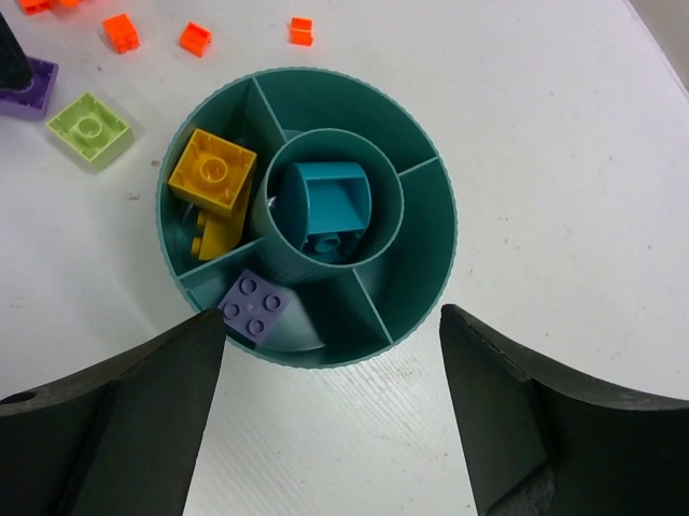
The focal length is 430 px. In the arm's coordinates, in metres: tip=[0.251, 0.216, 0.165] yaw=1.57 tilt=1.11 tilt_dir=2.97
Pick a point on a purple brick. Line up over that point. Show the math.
Purple brick: at (255, 306)
Going straight down, the gripper lands at: (272, 331)
Gap right in the picture ~ -0.016 m
Gap up in the picture ~ 0.012 m
Picture right, in the arm's axes = (cos(yaw), sin(yaw)) = (cos(1.57), sin(1.57)) = (0.001, 1.000)
Picture up, in the arm's axes = (-sin(yaw), cos(yaw)) = (-1.000, 0.001)
Move = gap right * picture right + gap up * picture up = -0.016 * (0.001, 1.000) + 0.012 * (-1.000, 0.001) = (-0.012, -0.016) m
New position = tip + move = (0.251, 0.216) + (-0.012, -0.016) = (0.239, 0.200) m
Distance to move = sqrt((-0.012)**2 + (-0.016)**2) = 0.02000 m
Lined up before the move (within 0.02 m)? 0.02000 >= 0.02, so no
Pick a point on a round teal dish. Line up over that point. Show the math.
Round teal dish: at (429, 283)
Going straight down, the gripper lands at: (272, 331)
Gap right in the picture ~ 0.071 m
Gap up in the picture ~ 0.023 m
Picture right, in the arm's axes = (cos(yaw), sin(yaw)) = (cos(1.57), sin(1.57)) = (0.001, 1.000)
Picture up, in the arm's axes = (-sin(yaw), cos(yaw)) = (-1.000, 0.001)
Move = gap right * picture right + gap up * picture up = 0.071 * (0.001, 1.000) + 0.023 * (-1.000, 0.001) = (-0.023, 0.071) m
New position = tip + move = (0.251, 0.216) + (-0.023, 0.071) = (0.228, 0.287) m
Distance to move = sqrt((-0.023)**2 + 0.071**2) = 0.075 m
Lined up before the move (within 0.02 m)? 0.075 >= 0.02, so no
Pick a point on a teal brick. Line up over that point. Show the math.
Teal brick: at (327, 202)
Going straight down, the gripper lands at: (272, 331)
Gap right in the picture ~ 0.008 m
Gap up in the picture ~ 0.054 m
Picture right, in the arm's axes = (cos(yaw), sin(yaw)) = (cos(1.57), sin(1.57)) = (0.001, 1.000)
Picture up, in the arm's axes = (-sin(yaw), cos(yaw)) = (-1.000, 0.001)
Move = gap right * picture right + gap up * picture up = 0.008 * (0.001, 1.000) + 0.054 * (-1.000, 0.001) = (-0.054, 0.008) m
New position = tip + move = (0.251, 0.216) + (-0.054, 0.008) = (0.197, 0.224) m
Distance to move = sqrt((-0.054)**2 + 0.008**2) = 0.055 m
Lined up before the move (within 0.02 m)? 0.055 >= 0.02, so no
